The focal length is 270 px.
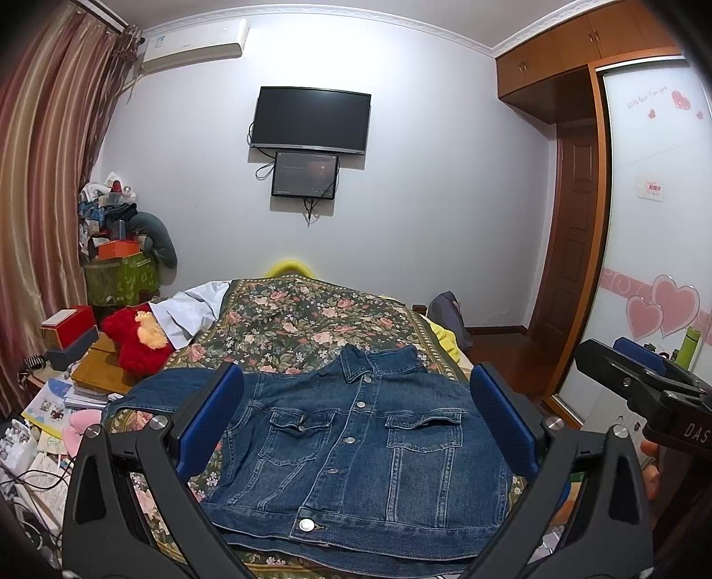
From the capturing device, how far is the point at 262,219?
5.501 ft

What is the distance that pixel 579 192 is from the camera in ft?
5.124

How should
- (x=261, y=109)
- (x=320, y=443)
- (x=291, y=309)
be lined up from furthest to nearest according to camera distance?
(x=261, y=109) → (x=291, y=309) → (x=320, y=443)

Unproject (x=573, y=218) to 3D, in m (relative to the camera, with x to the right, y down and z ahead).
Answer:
(1.777, -0.566, 1.663)

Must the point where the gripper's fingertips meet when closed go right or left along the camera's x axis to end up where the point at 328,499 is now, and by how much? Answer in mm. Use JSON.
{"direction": "left", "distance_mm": 32}

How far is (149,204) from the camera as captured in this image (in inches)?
57.68

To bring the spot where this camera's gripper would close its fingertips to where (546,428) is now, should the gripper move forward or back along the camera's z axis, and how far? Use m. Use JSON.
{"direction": "back", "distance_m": 0.067}

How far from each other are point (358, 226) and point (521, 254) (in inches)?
58.05

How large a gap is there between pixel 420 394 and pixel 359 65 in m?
1.995

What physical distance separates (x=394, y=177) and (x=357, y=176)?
0.259 meters

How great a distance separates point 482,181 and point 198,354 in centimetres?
208.3

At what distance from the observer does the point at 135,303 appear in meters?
1.256

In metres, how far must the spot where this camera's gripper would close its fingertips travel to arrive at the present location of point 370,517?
0.235

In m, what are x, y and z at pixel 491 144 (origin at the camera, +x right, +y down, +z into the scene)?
(1.061, -1.117, 1.749)

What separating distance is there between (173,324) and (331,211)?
1267 millimetres

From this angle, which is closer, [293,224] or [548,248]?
[293,224]

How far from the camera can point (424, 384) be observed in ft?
1.820

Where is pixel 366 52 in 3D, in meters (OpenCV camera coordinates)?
(0.067, -1.671, 1.410)

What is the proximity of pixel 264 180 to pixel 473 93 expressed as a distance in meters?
1.725

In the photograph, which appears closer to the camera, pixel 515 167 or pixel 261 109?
pixel 261 109

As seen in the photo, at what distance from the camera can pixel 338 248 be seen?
5.968 feet

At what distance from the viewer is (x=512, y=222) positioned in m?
1.972

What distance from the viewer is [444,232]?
1.903 m

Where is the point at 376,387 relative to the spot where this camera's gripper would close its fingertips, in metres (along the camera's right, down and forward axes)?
(0.043, 0.182, 0.433)

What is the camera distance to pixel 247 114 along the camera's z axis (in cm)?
144.0

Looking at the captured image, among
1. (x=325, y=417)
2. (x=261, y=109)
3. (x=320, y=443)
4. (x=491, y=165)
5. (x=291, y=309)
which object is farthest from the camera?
(x=491, y=165)

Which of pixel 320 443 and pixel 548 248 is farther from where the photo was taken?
pixel 548 248
